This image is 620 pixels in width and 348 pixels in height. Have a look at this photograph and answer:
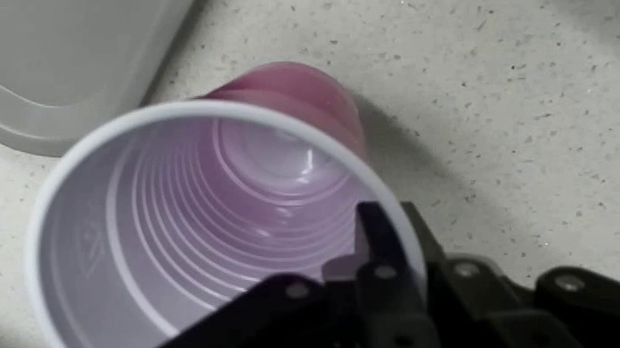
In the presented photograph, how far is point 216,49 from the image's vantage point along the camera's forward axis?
0.29 meters

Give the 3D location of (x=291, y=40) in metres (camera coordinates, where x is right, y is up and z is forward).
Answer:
(-0.008, 0.059, 0.283)

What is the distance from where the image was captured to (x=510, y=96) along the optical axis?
28.2 centimetres

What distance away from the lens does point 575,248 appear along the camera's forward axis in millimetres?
317

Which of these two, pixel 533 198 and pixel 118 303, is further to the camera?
pixel 533 198

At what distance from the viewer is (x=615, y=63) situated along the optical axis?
269mm

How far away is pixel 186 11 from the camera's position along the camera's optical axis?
27.8cm

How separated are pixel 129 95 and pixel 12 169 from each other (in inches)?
3.74

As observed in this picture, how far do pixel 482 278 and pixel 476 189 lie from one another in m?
0.19

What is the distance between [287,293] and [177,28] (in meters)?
0.19

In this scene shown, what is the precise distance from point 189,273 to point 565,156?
18.7 cm

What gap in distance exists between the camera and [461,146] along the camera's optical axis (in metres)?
0.30

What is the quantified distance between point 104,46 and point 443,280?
0.22 meters

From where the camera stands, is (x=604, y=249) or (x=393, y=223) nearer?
(x=393, y=223)

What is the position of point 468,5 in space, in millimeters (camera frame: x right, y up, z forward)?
(65, 69, 265)

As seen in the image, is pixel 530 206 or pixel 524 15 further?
pixel 530 206

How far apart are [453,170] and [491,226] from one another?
0.123ft

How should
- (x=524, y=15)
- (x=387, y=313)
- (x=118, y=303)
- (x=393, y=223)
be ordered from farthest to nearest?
1. (x=524, y=15)
2. (x=118, y=303)
3. (x=393, y=223)
4. (x=387, y=313)

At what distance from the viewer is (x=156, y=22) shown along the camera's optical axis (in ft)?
0.93

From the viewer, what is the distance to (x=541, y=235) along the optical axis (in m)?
0.32

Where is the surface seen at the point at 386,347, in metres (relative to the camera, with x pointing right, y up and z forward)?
(0.012, -0.027, 0.097)

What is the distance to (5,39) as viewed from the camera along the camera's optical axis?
11.63 inches

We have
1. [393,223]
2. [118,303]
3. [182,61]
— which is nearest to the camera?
[393,223]
